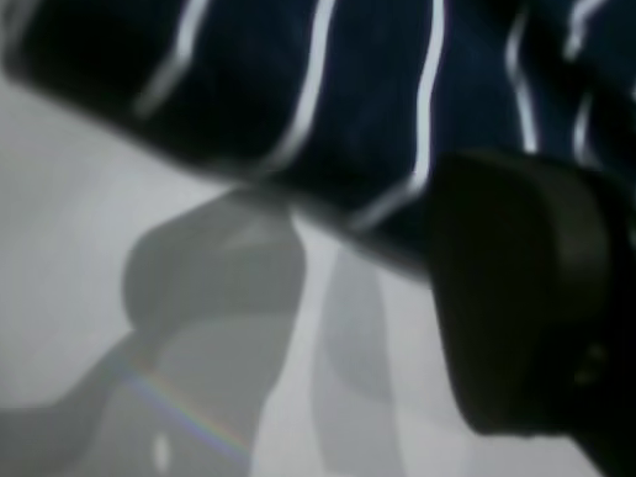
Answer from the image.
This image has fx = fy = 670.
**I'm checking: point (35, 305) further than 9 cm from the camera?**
Yes

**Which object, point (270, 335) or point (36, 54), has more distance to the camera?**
Point (270, 335)

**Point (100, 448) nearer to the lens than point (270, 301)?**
Yes

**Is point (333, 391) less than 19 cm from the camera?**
Yes

